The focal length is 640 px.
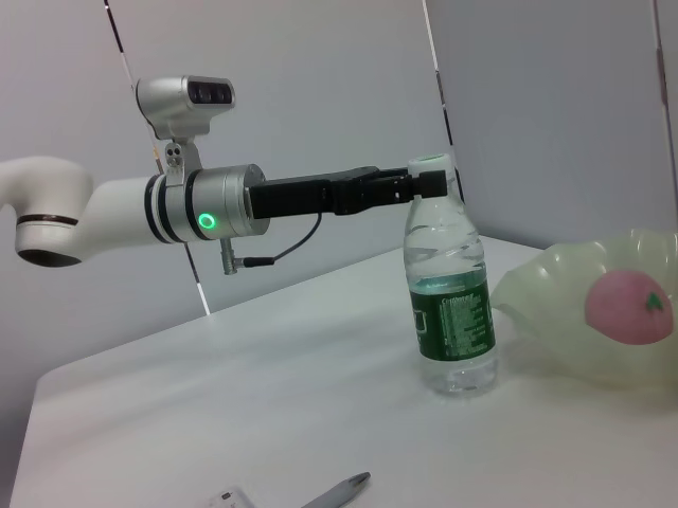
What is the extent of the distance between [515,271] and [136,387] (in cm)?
39.5

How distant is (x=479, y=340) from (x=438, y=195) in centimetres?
11.1

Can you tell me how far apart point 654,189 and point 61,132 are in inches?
25.35

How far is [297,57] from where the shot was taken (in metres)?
0.83

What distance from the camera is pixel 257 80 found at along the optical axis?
0.82m

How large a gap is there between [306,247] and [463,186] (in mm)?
245

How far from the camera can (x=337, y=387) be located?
55.1 cm

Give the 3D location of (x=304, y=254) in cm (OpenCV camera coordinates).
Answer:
(-5.8, -0.1, 88.8)

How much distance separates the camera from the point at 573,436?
0.41 metres

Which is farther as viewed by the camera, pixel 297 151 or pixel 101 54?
pixel 297 151

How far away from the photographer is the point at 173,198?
0.48m

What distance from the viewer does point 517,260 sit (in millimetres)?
752

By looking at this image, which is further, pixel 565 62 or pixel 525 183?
pixel 525 183

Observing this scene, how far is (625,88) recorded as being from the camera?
1.928 feet

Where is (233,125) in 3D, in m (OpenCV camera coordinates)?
(-0.144, -0.167, 0.825)

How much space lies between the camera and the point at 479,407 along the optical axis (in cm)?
46.7

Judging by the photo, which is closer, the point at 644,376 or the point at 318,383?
the point at 644,376

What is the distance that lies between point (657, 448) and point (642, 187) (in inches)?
11.88

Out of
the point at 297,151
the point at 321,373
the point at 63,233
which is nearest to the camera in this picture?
the point at 63,233

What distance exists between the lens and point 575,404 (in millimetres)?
442

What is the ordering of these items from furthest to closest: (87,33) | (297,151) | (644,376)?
(297,151) → (87,33) → (644,376)

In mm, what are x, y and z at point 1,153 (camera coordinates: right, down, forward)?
(-394, -116, 742)

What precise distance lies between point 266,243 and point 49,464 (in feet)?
1.32
